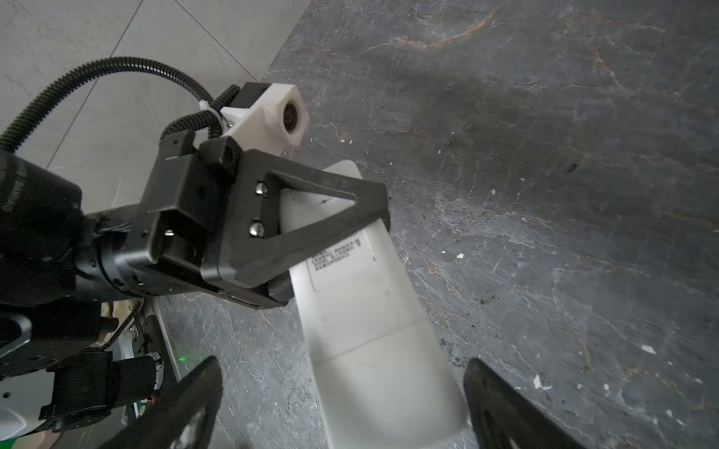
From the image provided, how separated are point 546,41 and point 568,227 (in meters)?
0.19

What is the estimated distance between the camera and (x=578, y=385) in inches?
7.70

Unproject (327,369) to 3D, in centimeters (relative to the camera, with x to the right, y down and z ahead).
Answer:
(-0.7, 5.5, 10.2)

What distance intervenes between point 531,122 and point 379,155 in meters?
0.16

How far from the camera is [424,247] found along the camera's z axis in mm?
275

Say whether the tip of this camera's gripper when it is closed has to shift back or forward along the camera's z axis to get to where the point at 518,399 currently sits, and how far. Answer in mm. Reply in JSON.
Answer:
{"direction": "back", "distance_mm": 25}

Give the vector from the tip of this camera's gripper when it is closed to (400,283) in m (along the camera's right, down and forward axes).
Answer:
(0.026, -0.027, 0.016)

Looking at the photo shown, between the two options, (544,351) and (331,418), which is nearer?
(331,418)

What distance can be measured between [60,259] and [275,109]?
140 mm

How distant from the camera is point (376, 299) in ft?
0.35

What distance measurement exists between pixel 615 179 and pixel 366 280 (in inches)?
9.86

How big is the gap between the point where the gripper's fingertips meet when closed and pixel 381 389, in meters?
0.02

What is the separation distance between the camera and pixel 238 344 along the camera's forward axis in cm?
36.8

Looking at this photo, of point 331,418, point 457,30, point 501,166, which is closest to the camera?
point 331,418

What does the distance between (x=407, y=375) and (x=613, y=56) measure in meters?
0.33

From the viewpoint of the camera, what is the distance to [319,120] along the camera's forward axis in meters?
0.40

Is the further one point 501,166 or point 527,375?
point 501,166

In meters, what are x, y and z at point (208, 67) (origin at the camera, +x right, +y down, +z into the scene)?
(-0.274, -0.297, 0.505)

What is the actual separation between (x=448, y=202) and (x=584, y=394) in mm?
182

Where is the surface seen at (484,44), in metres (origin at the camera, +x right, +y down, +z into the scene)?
(0.165, -0.200, 0.296)

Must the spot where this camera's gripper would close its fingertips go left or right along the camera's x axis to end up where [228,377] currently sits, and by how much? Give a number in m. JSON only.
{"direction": "left", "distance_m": 0.038}

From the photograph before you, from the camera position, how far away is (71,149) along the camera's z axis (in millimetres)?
443

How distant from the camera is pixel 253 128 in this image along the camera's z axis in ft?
0.55

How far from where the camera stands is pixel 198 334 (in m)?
0.41

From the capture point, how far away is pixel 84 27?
379 millimetres

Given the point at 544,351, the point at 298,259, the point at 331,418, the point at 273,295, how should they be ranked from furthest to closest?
the point at 544,351
the point at 273,295
the point at 298,259
the point at 331,418

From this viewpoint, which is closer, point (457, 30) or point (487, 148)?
point (487, 148)
